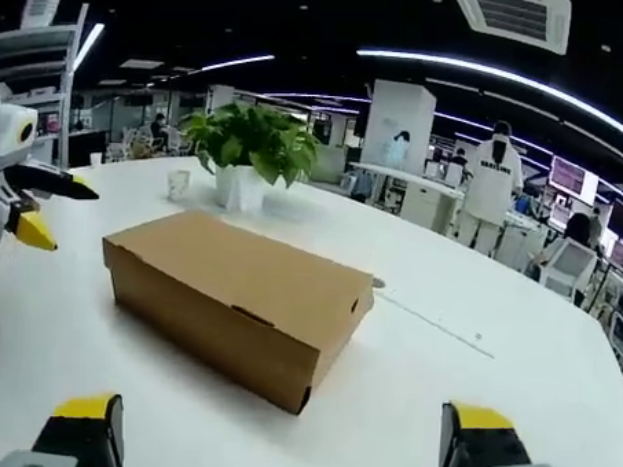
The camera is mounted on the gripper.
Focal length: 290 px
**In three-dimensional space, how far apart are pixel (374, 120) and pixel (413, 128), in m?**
About 0.798 m.

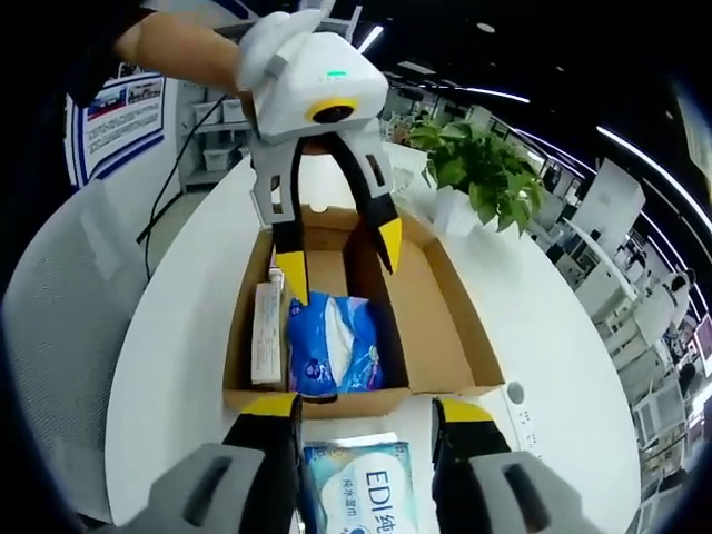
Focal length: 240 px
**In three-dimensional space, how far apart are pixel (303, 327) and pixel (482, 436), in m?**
About 0.194 m.

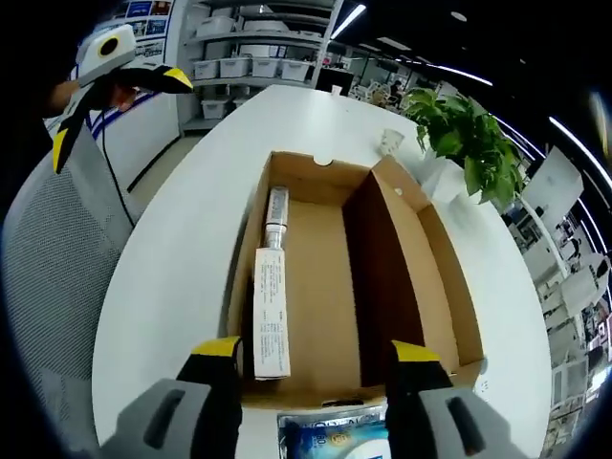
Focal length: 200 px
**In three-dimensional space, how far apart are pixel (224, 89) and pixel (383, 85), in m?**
About 4.878 m.

